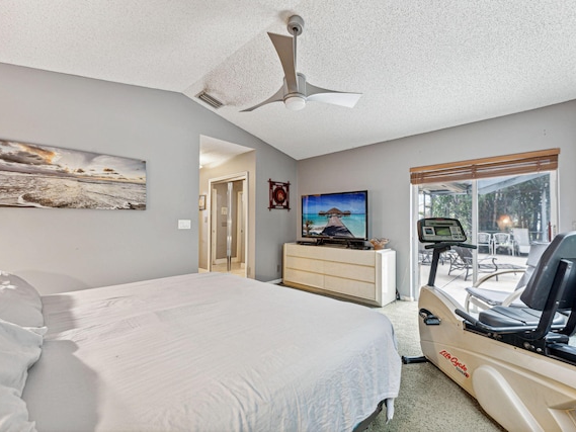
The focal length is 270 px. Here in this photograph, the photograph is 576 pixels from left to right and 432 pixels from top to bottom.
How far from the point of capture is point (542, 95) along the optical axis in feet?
8.80

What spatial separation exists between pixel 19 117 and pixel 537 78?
191 inches

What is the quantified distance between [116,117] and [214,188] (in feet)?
9.26

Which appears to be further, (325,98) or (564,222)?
(564,222)

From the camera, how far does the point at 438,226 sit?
2.14m

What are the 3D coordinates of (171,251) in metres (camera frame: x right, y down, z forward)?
(-1.48, 0.45, 3.46)

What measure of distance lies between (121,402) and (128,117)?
3.18 meters

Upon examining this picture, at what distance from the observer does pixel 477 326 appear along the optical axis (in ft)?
5.55

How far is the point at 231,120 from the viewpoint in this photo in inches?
163

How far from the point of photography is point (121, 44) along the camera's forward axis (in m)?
2.40

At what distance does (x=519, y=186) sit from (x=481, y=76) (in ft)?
4.83

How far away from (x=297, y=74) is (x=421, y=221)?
1.50 meters

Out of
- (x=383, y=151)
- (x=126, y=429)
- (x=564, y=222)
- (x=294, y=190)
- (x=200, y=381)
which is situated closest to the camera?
(x=126, y=429)

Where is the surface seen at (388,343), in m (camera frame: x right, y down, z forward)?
(0.55, 0.69, 1.45)

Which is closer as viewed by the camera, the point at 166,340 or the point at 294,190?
the point at 166,340

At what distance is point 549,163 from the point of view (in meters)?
2.87

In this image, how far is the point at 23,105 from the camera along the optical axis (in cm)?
260

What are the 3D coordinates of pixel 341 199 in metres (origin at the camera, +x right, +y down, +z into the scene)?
(0.90, -0.27, 4.50)

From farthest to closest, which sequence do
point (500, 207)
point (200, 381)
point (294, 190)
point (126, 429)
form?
point (294, 190) > point (500, 207) > point (200, 381) > point (126, 429)

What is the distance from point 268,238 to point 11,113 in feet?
11.4

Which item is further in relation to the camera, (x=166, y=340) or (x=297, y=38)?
(x=297, y=38)

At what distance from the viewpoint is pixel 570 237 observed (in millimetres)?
1315

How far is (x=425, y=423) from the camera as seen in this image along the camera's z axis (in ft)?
5.07
